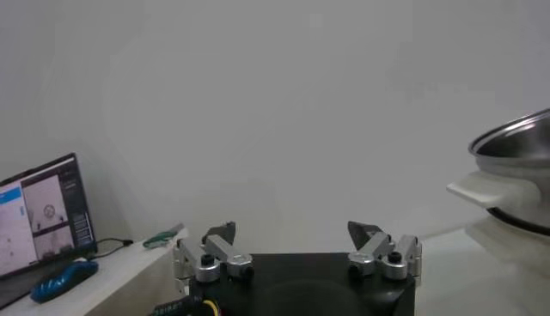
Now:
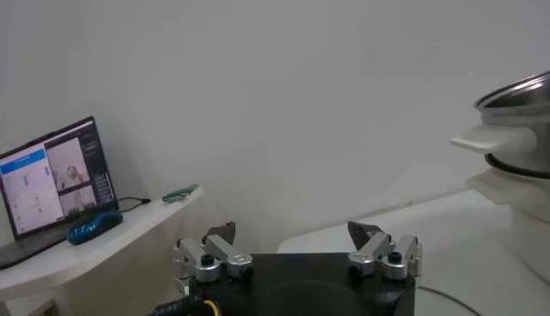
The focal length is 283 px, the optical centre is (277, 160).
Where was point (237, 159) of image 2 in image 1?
[225, 196]
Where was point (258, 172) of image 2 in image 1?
[247, 209]
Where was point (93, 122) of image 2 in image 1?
[74, 159]
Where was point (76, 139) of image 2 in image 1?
[55, 177]
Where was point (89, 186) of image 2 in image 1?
[67, 227]
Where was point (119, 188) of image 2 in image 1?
[99, 228]
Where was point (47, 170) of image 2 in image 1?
[22, 210]
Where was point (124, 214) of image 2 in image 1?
[101, 260]
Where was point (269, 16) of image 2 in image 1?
[257, 53]
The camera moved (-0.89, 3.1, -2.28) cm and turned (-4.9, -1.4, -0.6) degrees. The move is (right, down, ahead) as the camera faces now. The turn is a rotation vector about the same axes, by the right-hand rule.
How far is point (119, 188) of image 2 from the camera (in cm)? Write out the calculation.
Match in image 1: (99, 228)
Lens distortion: small
With the camera's turn undone = (99, 228) rotated by (4.9, 1.4, 0.6) degrees = (111, 200)
Shift in y = 200 − 188 = 12 px
Pixels from centre = 200 − 160 = 40 px
Depth = (focal length × move down − pixels from centre × move ahead) / shift = (283 × 3.1 − 40 × (-2.28)) / 12 = (877.3 − (-91.2)) / 12 = 968.5 / 12 = 80.7 cm
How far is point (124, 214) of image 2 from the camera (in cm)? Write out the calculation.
Match in image 1: (101, 260)
Lens distortion: small
With the camera's turn undone = (101, 260) rotated by (4.9, 1.4, 0.6) degrees = (114, 231)
Shift in y = 231 − 214 = 17 px
Pixels from centre = 231 − 160 = 71 px
Depth = (focal length × move down − pixels from centre × move ahead) / shift = (283 × 3.1 − 71 × (-2.28)) / 17 = (877.3 − (-161.88)) / 17 = 1039.18 / 17 = 61.1 cm
